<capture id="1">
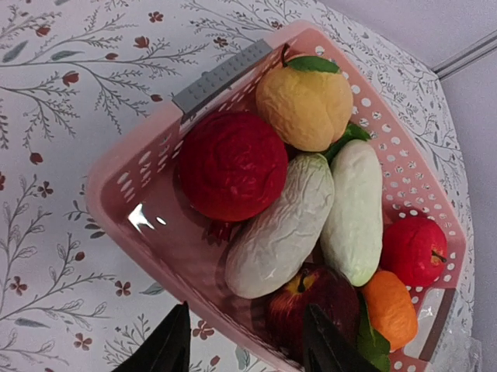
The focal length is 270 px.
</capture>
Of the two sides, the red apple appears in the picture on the right.
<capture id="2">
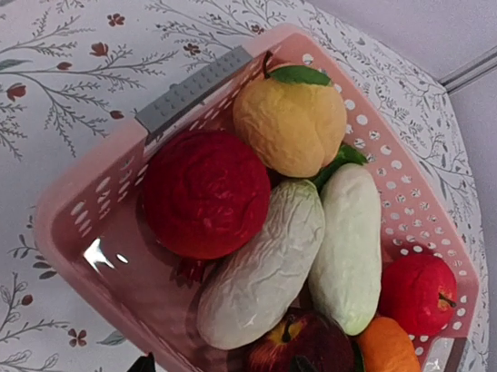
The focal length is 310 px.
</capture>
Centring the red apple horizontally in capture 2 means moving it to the left.
